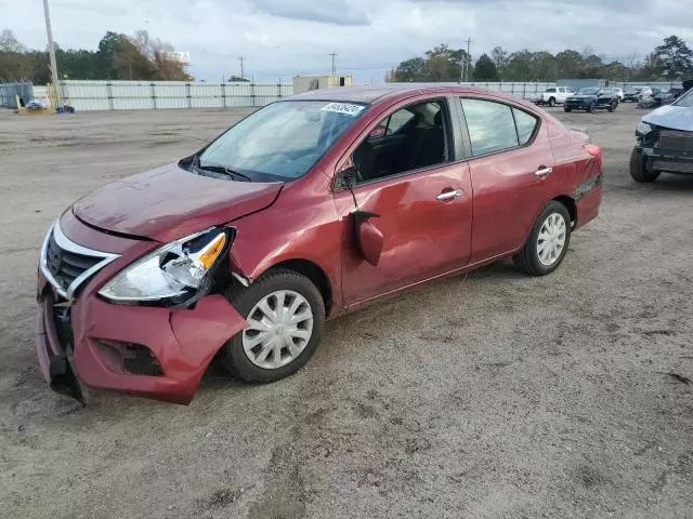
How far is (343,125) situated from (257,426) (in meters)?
1.98

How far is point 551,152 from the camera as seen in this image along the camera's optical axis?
17.0 feet

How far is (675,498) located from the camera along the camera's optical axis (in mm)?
2613

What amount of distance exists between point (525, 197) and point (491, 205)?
449mm

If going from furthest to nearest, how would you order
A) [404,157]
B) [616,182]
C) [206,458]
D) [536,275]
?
[616,182], [536,275], [404,157], [206,458]

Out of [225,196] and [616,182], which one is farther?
[616,182]

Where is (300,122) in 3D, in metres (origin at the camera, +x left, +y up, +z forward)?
(0.33, 0.98, 4.33)

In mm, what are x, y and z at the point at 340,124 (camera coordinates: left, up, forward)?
(39, 893, 4012)

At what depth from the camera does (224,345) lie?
3264mm

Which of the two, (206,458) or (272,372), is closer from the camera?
(206,458)

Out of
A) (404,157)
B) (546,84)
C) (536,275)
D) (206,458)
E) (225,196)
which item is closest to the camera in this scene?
(206,458)

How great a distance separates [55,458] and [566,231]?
442 centimetres

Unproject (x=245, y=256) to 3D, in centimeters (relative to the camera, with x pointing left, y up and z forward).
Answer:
(54, 1, 322)

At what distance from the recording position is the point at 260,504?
259cm

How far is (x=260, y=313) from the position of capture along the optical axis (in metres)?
3.36

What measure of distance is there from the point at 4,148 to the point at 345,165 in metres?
16.4

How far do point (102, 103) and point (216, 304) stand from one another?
5146 centimetres

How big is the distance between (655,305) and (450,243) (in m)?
1.79

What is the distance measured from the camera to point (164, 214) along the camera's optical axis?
11.0 feet

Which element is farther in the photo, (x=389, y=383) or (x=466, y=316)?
(x=466, y=316)

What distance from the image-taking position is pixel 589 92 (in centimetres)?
4078

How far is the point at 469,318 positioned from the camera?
14.9 feet

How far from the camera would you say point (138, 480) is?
2744mm
